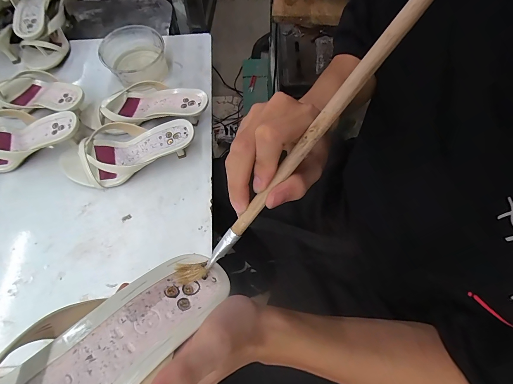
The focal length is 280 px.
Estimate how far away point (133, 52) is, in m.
0.521
